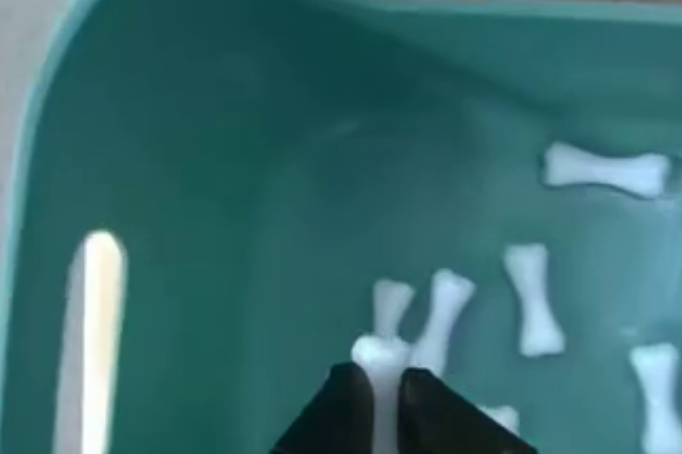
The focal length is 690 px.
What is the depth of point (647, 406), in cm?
15.0
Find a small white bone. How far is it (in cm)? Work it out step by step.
Pixel: (393, 292)
Edges: (393, 281), (393, 336)
Span in pixels = 336 - 281 = 55 px
True span: about 1.3 cm
Depth = focal length * true span / span in pixels = 690 * 1.3 / 55 = 16.3 cm
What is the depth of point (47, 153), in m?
0.101
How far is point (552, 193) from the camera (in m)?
0.152
